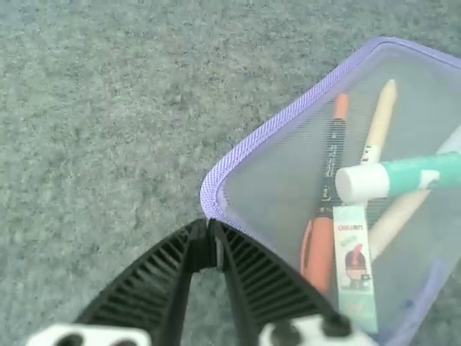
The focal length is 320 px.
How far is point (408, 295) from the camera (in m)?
0.176
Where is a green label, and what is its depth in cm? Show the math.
Position in the image: (439, 171)
Edge pixels: (420, 158), (425, 189)
Apparent span = sqrt((425 - 420)^2 + (189 - 158)^2) = 31 px
Physical span ≈ 1.8 cm
Distance = focal length * physical span / apparent span = 320 * 1.8 / 31 = 18.6 cm
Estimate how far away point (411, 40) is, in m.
0.286
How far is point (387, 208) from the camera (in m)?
0.199
